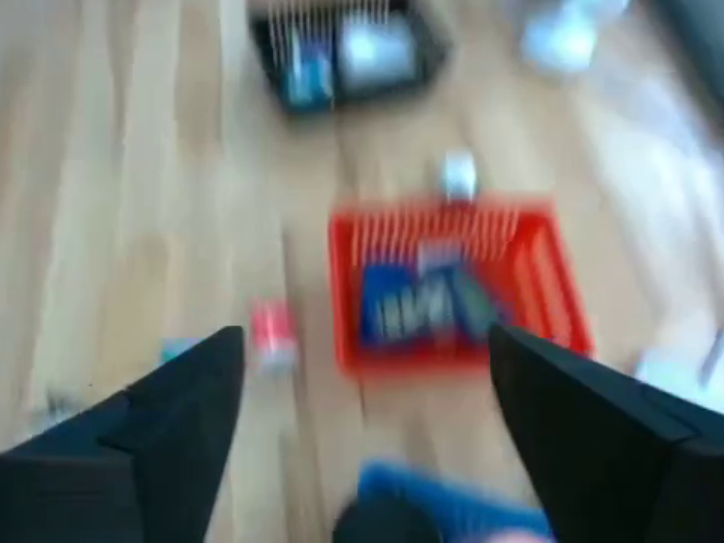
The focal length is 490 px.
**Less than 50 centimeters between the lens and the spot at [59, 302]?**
Yes

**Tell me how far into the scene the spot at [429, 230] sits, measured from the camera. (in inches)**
13.6

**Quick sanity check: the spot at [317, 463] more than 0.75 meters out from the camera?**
No

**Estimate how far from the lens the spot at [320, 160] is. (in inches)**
16.5

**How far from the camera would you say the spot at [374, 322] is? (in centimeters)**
32.2

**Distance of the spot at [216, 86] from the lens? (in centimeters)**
44.8

